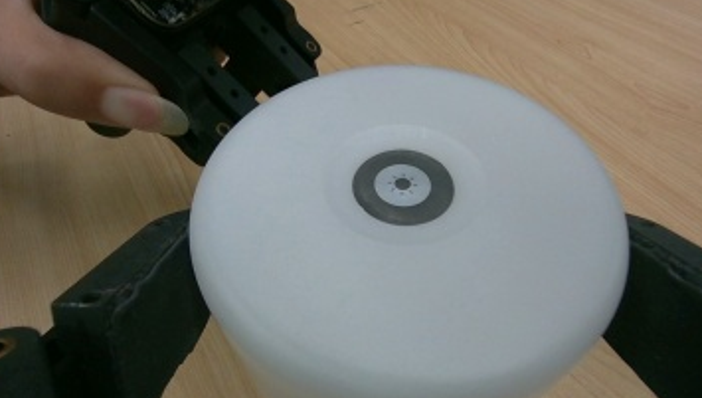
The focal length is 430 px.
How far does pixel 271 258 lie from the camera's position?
0.214 feet

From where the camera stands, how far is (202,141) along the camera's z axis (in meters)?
0.14

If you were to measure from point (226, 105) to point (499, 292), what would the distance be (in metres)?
0.12

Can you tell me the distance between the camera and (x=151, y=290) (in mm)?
68

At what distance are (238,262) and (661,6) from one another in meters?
0.45

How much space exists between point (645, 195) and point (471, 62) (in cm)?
15.2

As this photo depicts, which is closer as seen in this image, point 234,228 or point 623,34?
point 234,228

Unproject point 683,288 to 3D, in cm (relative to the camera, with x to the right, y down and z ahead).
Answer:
(5.2, 1.4, 6.6)

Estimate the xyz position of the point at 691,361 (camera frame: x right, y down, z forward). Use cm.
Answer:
(5.3, 2.5, 6.6)

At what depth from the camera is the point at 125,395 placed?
62 mm

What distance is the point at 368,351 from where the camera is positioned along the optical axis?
0.06m

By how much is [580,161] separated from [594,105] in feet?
0.80

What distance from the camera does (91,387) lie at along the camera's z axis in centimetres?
6.2

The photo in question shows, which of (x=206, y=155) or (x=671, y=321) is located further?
(x=206, y=155)

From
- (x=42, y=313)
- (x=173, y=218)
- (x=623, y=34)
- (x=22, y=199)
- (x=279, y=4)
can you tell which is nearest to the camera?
(x=173, y=218)

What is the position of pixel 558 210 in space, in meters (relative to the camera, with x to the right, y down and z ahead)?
(0.034, 0.002, 0.070)

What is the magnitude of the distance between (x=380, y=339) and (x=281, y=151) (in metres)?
0.04

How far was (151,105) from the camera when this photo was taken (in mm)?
135

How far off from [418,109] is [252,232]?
0.04 metres

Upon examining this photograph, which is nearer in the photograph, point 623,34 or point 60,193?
point 60,193

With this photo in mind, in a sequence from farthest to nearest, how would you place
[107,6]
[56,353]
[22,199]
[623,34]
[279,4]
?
1. [623,34]
2. [22,199]
3. [279,4]
4. [107,6]
5. [56,353]

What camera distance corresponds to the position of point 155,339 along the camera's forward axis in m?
0.07

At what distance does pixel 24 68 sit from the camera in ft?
0.41
